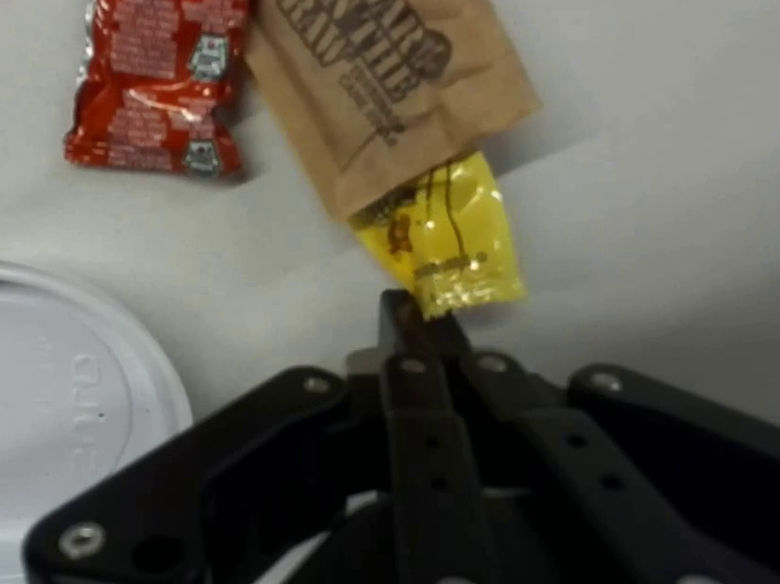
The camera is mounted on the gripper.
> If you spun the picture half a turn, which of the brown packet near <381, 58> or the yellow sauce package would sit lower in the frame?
the brown packet
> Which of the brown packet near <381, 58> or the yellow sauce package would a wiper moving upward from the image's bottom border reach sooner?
the yellow sauce package
